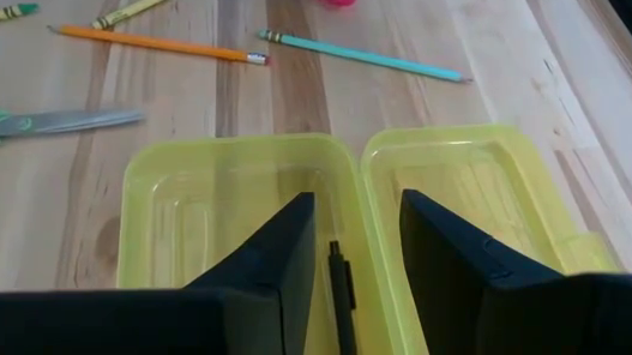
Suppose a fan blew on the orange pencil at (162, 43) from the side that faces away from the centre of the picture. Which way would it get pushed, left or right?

right

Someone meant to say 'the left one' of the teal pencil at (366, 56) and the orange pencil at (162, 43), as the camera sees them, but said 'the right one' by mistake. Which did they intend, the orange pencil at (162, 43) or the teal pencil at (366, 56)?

the orange pencil

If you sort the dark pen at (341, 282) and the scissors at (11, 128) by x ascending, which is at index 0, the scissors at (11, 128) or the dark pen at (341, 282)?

the scissors

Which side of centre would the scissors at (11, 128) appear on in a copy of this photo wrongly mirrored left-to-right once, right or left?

right

